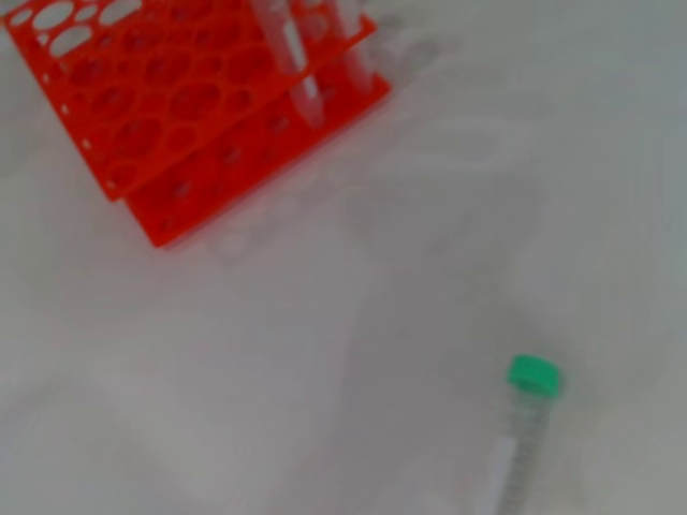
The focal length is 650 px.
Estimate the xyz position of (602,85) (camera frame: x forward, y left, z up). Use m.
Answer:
(0.368, -0.141, 0.098)

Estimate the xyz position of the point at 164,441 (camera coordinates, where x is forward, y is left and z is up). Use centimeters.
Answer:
(32.6, 9.3, -9.1)

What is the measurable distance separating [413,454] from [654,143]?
20.5 centimetres

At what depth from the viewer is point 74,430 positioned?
33.9 centimetres

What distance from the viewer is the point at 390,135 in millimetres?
384

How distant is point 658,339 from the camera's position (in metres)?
0.30

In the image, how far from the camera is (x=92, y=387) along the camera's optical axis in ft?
1.14

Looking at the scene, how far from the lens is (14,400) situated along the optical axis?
354mm

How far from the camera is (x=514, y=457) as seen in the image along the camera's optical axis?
28.8 cm

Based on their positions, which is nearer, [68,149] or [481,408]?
[481,408]

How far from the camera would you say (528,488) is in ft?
0.92

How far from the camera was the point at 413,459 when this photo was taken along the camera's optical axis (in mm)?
297

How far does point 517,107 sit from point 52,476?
0.32 metres

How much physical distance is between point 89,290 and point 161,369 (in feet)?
0.24

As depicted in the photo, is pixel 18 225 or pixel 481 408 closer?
pixel 481 408

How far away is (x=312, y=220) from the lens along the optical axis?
0.37 meters

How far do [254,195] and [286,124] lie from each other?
0.160ft

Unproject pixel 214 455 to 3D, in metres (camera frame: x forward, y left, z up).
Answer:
(0.318, 0.066, -0.095)

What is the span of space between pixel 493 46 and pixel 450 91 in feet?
0.13

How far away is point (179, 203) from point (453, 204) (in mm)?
161
